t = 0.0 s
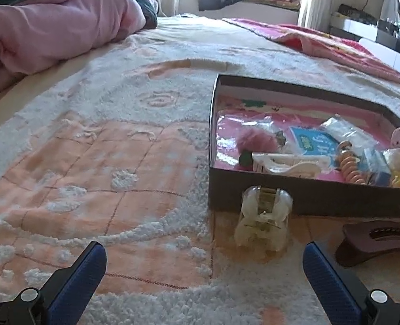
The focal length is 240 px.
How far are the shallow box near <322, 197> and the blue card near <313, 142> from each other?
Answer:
Roughly 12 cm in a straight line.
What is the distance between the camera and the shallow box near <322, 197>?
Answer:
The camera is 17 cm from the shallow box near <322, 197>.
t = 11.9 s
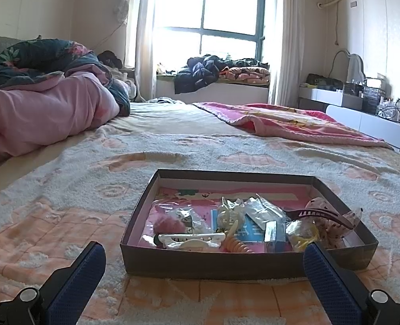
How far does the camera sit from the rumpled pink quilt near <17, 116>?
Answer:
That's 53 cm.
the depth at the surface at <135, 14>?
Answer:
It's about 230 cm away.
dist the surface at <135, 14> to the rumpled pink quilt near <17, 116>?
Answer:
My estimate is 235 cm.
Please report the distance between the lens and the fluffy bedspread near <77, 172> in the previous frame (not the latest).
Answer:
I'd say 21 cm.
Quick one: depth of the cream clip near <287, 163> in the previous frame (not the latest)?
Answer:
19 cm or so.
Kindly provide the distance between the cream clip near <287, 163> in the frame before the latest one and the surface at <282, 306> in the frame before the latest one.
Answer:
I'd say 11 cm.
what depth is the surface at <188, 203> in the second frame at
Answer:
I'd say 39 cm.
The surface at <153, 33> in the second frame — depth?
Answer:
It's 241 cm away.
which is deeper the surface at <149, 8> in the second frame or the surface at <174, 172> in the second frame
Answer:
That's the surface at <149, 8> in the second frame.
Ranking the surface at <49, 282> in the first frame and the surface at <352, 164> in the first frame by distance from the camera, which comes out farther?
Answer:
My answer is the surface at <352, 164> in the first frame.
